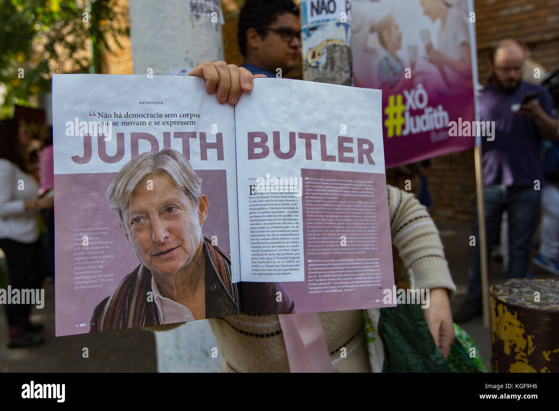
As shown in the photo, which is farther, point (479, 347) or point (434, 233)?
point (479, 347)

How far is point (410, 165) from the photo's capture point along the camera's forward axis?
9.77ft

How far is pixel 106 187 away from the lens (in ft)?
3.54

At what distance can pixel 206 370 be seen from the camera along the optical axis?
7.39 feet

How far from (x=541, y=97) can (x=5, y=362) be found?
5112mm

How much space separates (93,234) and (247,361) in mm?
722

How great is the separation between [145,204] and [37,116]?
4.93 meters

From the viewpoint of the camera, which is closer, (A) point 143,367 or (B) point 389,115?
(B) point 389,115

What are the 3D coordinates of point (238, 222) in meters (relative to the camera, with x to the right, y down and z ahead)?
(-0.11, 0.04, 1.16)

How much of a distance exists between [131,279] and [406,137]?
7.33ft

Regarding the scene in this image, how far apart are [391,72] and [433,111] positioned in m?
0.42

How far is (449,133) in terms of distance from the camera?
302cm

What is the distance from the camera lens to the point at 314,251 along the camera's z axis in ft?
3.83

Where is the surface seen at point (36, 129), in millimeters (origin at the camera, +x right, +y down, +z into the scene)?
(-2948, -925, 5223)

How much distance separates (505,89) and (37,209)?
422cm

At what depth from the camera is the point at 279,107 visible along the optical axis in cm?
117

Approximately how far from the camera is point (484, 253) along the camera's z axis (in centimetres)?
327

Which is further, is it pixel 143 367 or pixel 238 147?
pixel 143 367

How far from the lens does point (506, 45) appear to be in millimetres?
3594

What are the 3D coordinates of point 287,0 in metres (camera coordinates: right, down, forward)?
(0.04, -0.96, 2.01)

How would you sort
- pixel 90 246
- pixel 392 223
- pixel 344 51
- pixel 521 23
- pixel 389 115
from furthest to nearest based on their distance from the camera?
pixel 521 23 → pixel 389 115 → pixel 344 51 → pixel 392 223 → pixel 90 246

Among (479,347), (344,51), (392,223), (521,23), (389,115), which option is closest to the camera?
(392,223)

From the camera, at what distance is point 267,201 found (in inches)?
45.1
